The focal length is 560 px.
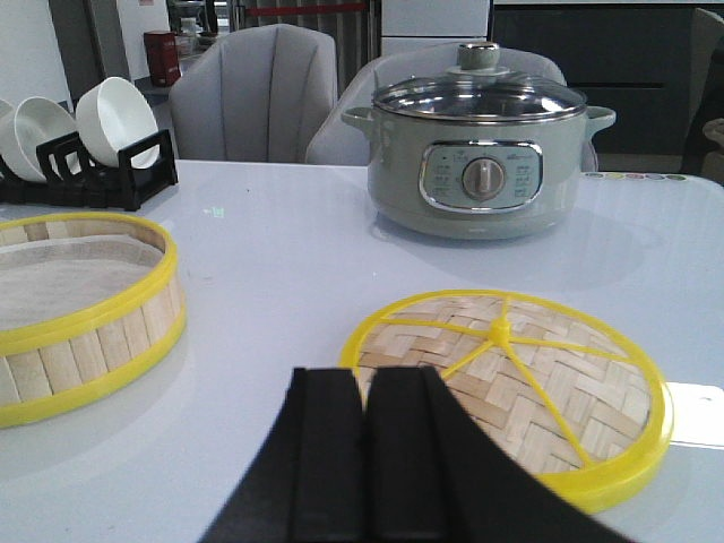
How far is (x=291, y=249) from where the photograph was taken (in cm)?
61.3

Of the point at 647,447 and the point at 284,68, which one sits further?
the point at 284,68

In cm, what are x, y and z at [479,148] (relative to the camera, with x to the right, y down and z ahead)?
(11.7, -10.6, 54.1)

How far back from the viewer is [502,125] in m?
0.54

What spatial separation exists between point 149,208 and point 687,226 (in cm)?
66.0

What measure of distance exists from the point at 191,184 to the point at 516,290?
1.654 ft

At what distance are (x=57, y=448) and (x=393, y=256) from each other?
351mm

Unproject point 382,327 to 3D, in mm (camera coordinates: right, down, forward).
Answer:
(19, 53, 425)

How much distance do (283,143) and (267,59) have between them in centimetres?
25.3

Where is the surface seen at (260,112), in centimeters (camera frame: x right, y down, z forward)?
(-28.9, -43.2, 165.4)

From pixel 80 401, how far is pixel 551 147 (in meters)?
0.47

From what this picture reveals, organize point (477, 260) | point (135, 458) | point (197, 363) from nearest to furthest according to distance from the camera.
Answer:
point (135, 458) < point (197, 363) < point (477, 260)

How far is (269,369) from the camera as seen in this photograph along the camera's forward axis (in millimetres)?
420

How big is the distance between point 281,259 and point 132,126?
13.36 inches

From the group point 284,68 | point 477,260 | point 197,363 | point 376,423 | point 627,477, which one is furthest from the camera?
point 284,68

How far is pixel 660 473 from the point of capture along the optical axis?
0.33m

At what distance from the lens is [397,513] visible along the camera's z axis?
0.08 metres

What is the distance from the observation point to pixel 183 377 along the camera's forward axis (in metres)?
0.41

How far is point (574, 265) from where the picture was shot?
1.865ft

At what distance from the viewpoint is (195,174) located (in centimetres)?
85.5

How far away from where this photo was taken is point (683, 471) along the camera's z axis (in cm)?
32.8

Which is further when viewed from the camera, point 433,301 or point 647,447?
point 433,301
